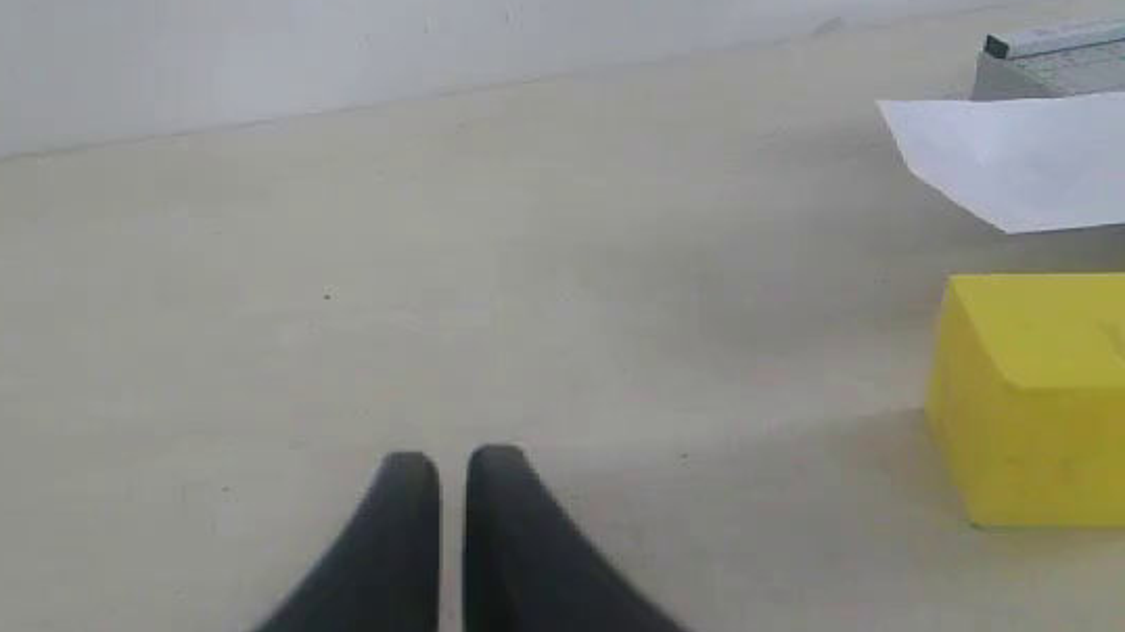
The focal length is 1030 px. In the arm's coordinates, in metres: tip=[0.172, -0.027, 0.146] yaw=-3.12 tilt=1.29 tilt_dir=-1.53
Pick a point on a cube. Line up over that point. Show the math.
Cube: at (1034, 394)
Going straight down, the gripper lands: below the picture
Error right in the picture ≈ 0.165 m
Error up in the picture ≈ 0.154 m
Picture right, in the arm's axes = (cos(yaw), sin(yaw)) = (cos(-3.12), sin(-3.12)) = (-1.000, -0.022)
Picture up, in the arm's axes = (-sin(yaw), cos(yaw)) = (0.022, -1.000)
Move = error right × picture right + error up × picture up = 0.165 × (-1.000, -0.022) + 0.154 × (0.022, -1.000) = (-0.162, -0.158) m
Target = tip + move = (0.172, -0.027) + (-0.162, -0.158) = (0.010, -0.185) m
Length of the move = √((-0.162)² + (-0.158)²) = 0.226 m
Lined up to begin with (within 0.02 m)? 0.226 ≥ 0.02, so no
